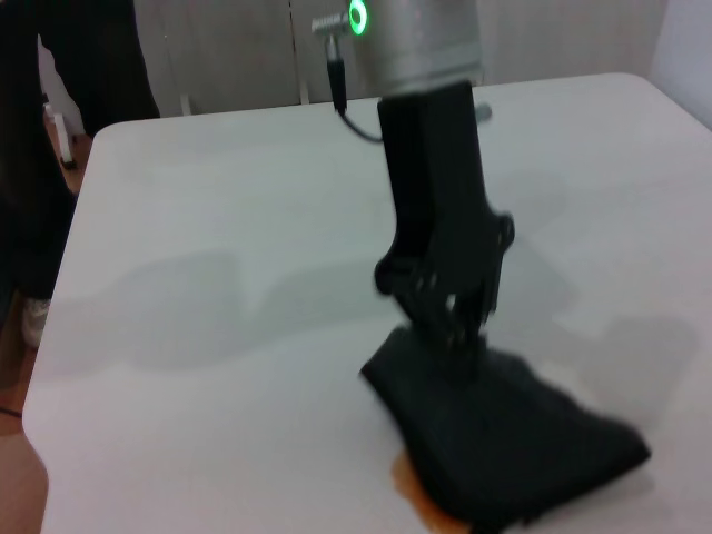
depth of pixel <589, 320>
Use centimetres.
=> 46.0 centimetres.
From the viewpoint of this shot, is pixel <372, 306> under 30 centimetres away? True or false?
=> False.
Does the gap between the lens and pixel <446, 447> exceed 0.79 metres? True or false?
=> False.
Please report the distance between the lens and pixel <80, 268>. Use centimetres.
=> 52.1 centimetres.
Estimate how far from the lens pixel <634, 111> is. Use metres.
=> 0.676 metres.
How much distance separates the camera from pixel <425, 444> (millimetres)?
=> 368 millimetres.
